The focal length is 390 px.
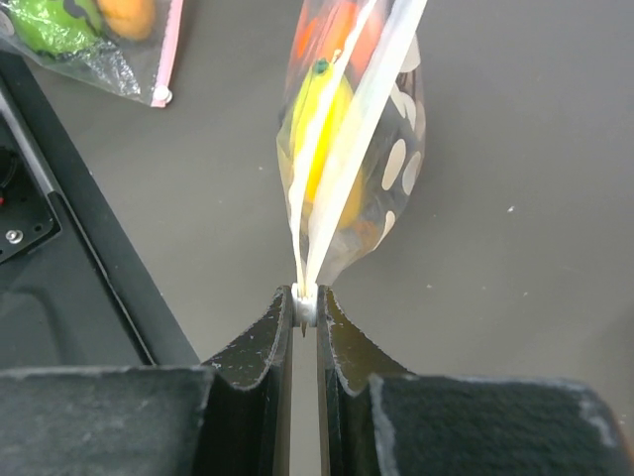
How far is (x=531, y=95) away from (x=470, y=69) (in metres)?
0.068

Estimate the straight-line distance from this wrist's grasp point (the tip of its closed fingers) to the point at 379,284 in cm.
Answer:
19.8

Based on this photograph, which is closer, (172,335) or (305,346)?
(305,346)

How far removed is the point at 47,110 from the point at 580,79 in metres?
0.582

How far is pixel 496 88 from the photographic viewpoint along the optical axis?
399 mm

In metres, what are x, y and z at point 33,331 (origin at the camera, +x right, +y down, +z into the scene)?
(-0.253, 0.081, 0.342)

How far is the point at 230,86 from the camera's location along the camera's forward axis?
0.426 metres

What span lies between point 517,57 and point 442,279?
10.42 inches

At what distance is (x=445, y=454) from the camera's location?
1.18 inches

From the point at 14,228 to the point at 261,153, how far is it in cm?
24.9

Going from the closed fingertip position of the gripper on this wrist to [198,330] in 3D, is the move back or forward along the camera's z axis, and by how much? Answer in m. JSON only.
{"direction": "forward", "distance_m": 0.187}

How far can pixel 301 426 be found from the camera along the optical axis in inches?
11.97

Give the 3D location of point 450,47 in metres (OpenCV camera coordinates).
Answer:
(0.147, -0.213, 0.423)

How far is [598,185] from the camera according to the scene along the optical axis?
35.3cm

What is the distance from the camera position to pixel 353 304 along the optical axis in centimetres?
33.3

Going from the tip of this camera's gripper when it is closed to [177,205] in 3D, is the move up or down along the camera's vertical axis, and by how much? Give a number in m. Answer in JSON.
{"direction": "up", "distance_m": 0.055}

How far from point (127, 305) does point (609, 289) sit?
1.381 ft

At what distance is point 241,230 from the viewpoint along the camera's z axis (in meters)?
0.366

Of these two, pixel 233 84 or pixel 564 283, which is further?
pixel 233 84

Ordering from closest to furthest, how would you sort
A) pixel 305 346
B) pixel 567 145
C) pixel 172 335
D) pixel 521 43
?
pixel 305 346, pixel 172 335, pixel 567 145, pixel 521 43

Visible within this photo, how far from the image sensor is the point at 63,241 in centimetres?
37.3

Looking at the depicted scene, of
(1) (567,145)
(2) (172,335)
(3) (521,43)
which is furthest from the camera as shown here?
(3) (521,43)

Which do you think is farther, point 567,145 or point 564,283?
point 567,145

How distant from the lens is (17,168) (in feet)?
1.297

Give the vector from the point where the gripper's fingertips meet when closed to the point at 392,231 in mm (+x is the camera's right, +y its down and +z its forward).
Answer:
(73, -29, 205)

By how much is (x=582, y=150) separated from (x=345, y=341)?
0.387m

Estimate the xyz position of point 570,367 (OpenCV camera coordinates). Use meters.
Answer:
(0.199, 0.099, 0.302)
